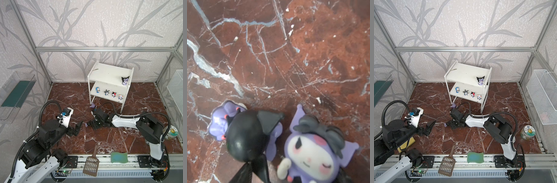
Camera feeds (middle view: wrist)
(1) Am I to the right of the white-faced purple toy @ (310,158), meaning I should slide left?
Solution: No
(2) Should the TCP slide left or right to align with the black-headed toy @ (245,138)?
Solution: Left
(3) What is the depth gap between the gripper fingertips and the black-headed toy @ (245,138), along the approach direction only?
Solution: Roughly 0.5cm
